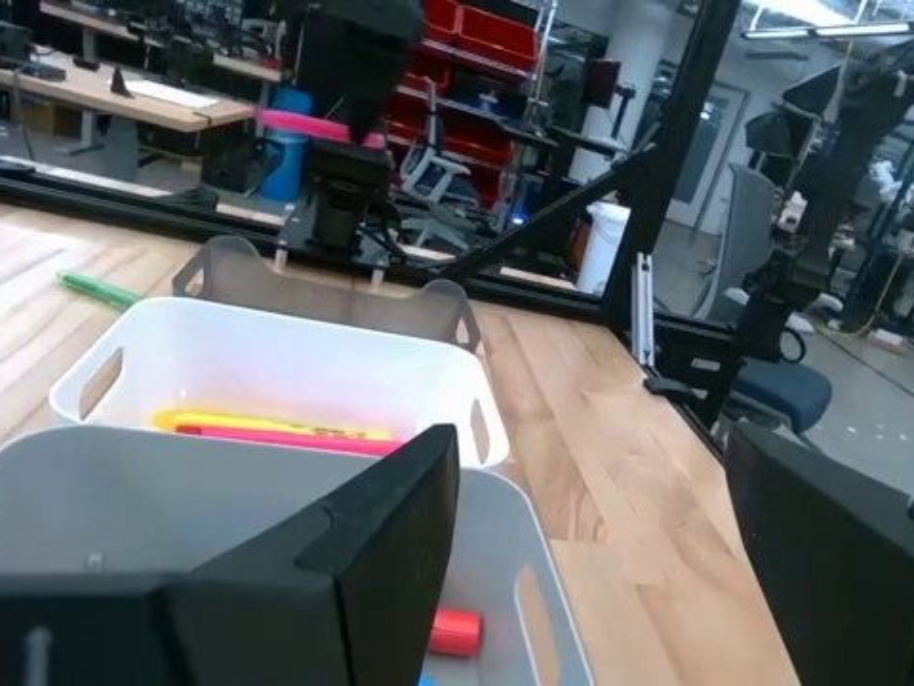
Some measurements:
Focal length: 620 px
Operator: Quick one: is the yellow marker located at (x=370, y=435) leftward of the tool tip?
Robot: yes
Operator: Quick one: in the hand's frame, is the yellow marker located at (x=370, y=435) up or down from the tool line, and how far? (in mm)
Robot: 139 millimeters down
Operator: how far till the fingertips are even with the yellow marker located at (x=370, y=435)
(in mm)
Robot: around 269 millimeters
